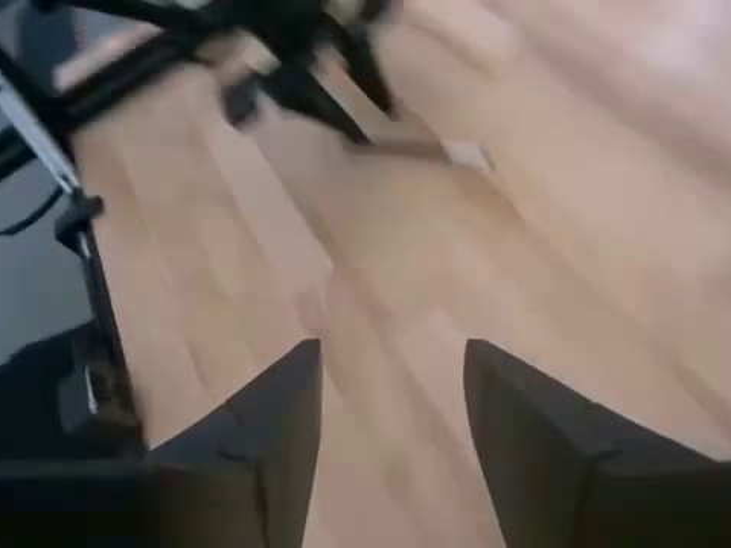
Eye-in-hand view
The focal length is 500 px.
In terms of distance to the camera, which is greater: the spot at (351, 133) or the spot at (515, 349)? Tell me briefly.
Answer:
The spot at (351, 133).
In terms of distance to the camera, which is greater: the spot at (288, 168) or the spot at (456, 294)? Tell me briefly.
Answer:
The spot at (288, 168).
In terms of distance to the camera, which is greater: the spot at (221, 264) or the spot at (719, 121)? Tell me briefly.
Answer:
The spot at (221, 264).
What is the depth value of the spot at (398, 101)? [cm] Tell me briefly.
Answer:
It's roughly 46.9 cm from the lens.
